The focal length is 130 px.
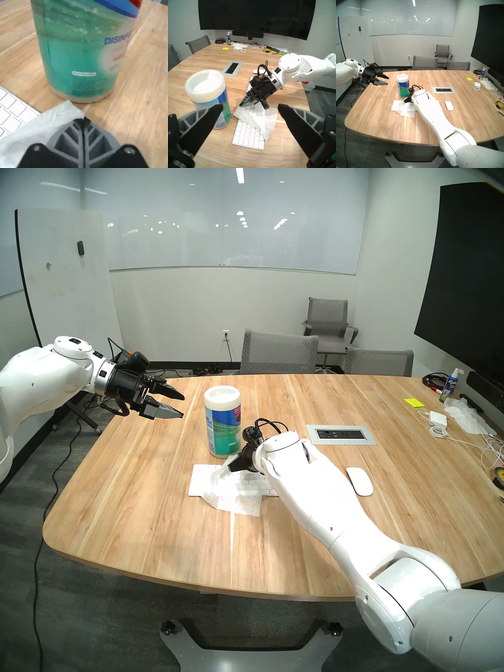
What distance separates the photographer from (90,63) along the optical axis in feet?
0.407

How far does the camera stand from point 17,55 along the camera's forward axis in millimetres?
239

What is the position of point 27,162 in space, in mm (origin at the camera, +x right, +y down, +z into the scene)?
(-26, 36, 56)

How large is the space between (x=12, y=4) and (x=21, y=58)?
338 millimetres

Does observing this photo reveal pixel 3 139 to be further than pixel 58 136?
Yes

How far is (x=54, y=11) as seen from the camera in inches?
3.61

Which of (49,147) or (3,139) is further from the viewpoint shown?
(3,139)

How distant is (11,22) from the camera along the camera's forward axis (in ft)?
1.086

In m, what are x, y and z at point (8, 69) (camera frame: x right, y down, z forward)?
(-0.127, -0.025, 0.214)

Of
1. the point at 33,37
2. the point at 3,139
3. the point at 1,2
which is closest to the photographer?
the point at 3,139

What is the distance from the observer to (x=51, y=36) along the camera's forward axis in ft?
0.361

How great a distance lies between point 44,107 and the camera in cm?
17.2

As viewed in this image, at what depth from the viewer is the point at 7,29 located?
0.304m

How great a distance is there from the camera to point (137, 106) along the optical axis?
0.182m

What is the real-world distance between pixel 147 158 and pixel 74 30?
0.151 meters

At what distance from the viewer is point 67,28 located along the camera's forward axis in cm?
10.0

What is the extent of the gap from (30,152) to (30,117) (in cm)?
9.7

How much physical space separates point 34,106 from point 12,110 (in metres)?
0.029

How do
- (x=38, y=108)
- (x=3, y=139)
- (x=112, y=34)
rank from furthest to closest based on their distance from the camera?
1. (x=38, y=108)
2. (x=3, y=139)
3. (x=112, y=34)

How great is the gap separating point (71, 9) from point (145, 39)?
271 millimetres

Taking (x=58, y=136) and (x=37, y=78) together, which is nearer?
(x=58, y=136)

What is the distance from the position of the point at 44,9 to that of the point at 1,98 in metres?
0.130

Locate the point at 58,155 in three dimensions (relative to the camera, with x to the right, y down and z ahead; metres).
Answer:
(-0.013, 0.037, 0.066)
